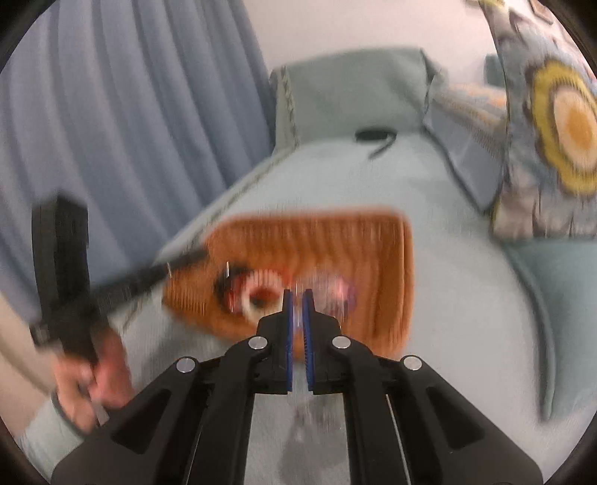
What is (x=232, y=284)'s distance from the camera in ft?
0.87

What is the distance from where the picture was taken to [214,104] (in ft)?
2.44

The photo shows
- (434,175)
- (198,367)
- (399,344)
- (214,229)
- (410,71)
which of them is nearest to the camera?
(198,367)

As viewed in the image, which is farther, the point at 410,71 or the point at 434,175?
the point at 410,71

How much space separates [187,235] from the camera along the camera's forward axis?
1.816 ft

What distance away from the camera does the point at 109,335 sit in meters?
0.14

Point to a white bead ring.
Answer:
(261, 299)

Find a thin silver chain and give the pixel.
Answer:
(297, 310)

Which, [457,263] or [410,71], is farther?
[410,71]

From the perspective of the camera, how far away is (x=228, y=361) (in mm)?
67

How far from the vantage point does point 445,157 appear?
1.895ft

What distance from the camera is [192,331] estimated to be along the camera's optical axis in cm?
28.0

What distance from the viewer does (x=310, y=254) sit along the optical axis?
1.075 feet

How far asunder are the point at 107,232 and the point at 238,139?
0.64 metres

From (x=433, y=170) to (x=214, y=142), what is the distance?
0.77 m

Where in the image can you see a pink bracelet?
(338, 295)

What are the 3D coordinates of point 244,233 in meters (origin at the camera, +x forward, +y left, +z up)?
(0.369, 0.087, 0.015)

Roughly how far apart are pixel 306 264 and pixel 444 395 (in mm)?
272

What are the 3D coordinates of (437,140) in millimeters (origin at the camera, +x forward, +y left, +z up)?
(680, -519, 380)

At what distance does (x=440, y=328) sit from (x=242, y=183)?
732 millimetres
